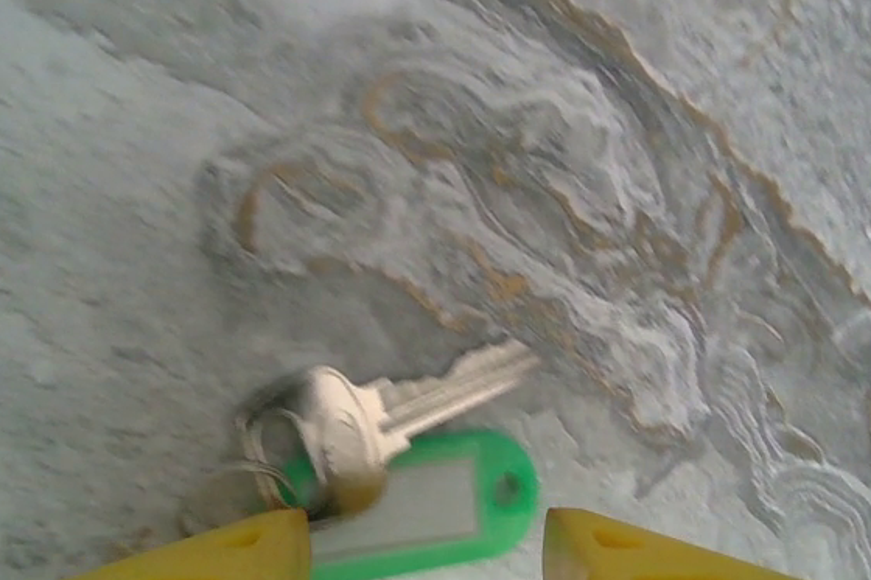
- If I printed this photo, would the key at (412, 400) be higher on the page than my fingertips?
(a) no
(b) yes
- b
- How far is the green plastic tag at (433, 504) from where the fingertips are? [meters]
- 0.011 m.
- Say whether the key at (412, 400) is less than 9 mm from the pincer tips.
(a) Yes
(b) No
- b
